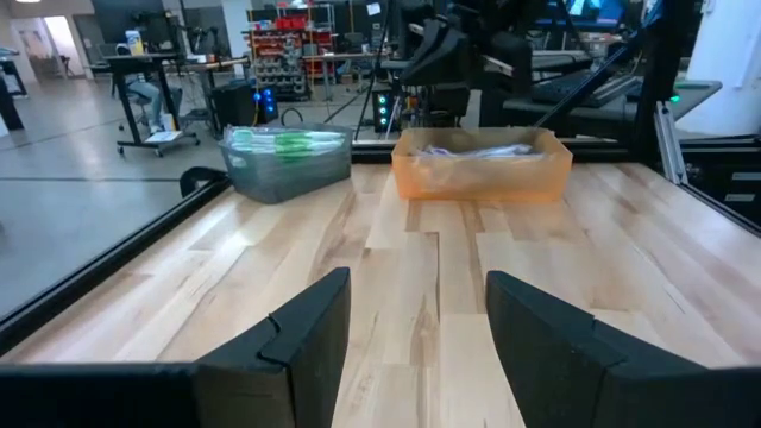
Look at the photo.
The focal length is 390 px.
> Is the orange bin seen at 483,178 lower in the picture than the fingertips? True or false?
false
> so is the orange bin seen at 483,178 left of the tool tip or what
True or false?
false
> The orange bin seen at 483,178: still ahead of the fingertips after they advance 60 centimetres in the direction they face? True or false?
false
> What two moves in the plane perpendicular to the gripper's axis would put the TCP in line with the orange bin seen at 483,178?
9.2 centimetres right, 4.4 centimetres down
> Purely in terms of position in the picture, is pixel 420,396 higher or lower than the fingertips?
lower
